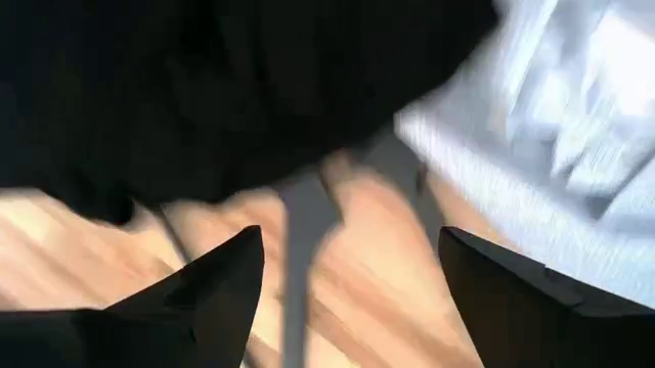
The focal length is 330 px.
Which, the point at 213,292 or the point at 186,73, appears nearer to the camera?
the point at 213,292

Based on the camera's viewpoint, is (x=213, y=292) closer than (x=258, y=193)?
Yes

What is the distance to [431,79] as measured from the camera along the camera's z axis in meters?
0.19

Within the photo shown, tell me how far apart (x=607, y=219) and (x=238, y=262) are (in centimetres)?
20.7

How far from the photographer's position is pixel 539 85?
16.4 centimetres

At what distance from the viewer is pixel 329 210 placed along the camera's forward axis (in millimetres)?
248

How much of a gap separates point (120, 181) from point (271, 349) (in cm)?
18.8

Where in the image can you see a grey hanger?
(307,221)

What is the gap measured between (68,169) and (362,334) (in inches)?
10.03

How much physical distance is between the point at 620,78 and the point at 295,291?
246 mm

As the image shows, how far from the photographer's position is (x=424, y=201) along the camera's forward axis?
0.23 metres

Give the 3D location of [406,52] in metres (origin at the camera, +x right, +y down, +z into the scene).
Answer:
(0.047, -0.077, 0.192)

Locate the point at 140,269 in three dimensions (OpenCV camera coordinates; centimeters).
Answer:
(-17.0, 7.8, 30.2)

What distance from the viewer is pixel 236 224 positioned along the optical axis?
0.883 feet

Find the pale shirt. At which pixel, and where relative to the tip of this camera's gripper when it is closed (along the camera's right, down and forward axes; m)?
(553, 133), offset (0.114, -0.047, 0.070)

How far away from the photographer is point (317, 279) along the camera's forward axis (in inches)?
10.45

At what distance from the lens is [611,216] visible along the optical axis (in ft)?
0.59

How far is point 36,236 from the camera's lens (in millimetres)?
320

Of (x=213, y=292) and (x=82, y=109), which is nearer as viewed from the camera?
(x=213, y=292)
